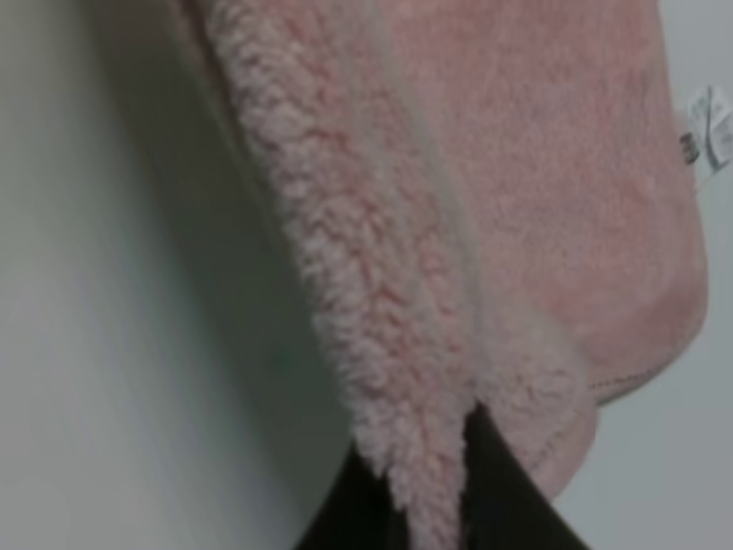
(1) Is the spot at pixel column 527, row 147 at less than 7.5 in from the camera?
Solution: No.
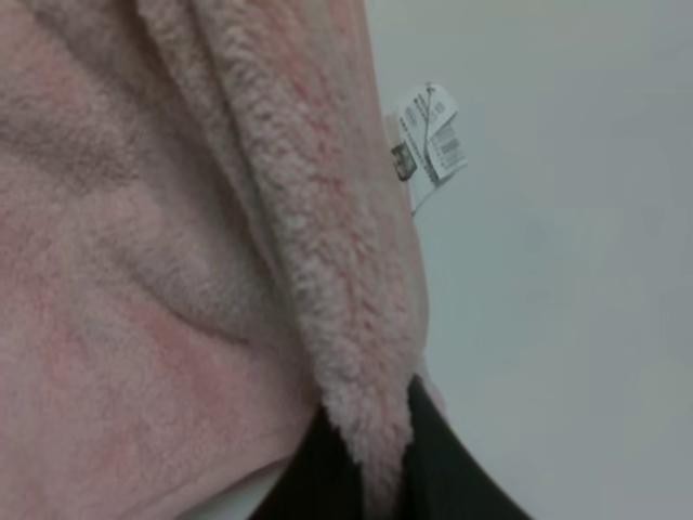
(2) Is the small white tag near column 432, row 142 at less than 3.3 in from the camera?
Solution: No.
